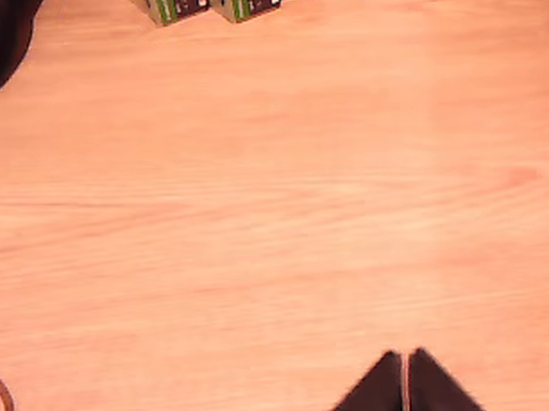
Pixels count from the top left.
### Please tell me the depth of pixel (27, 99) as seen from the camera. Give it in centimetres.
43.6cm

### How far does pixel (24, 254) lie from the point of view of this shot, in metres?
0.342m

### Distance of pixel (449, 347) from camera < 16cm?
no

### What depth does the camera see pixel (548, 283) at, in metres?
0.283m

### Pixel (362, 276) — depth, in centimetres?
30.2cm

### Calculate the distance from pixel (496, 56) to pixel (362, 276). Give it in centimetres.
17.0cm

